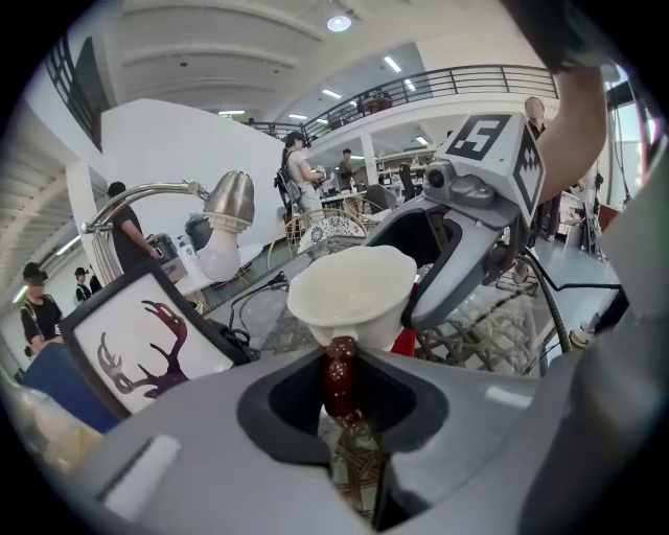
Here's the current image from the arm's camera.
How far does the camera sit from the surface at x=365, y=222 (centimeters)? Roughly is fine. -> 149 centimeters
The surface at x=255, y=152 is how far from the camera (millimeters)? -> 2470 millimeters
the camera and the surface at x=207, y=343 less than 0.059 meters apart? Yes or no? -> No
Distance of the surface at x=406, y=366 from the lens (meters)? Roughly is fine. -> 0.07 meters
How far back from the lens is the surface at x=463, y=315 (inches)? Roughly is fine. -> 8 inches
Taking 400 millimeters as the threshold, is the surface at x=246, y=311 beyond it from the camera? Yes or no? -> No
